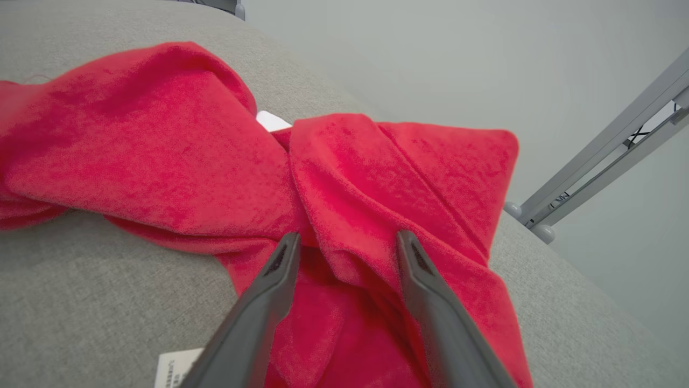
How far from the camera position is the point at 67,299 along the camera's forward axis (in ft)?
0.383

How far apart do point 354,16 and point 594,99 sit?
49.6 centimetres

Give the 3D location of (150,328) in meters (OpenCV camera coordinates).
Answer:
(-0.086, 0.051, 0.117)

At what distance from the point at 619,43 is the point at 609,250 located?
0.324 m

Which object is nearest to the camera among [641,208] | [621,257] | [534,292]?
[534,292]

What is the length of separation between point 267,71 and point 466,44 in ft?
1.213

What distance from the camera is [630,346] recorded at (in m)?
0.178

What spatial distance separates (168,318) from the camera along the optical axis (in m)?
0.120

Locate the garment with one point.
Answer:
(161,145)

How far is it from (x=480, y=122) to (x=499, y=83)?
71mm

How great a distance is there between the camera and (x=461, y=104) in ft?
1.685

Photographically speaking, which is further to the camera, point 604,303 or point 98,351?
point 604,303

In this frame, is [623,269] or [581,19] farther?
[623,269]

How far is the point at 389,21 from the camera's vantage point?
54.3 cm

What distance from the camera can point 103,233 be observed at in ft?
0.454

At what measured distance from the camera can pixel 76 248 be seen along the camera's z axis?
0.131m

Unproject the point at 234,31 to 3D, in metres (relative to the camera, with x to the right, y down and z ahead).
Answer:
(-0.163, -0.274, 0.389)

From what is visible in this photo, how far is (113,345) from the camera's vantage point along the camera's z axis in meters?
0.110
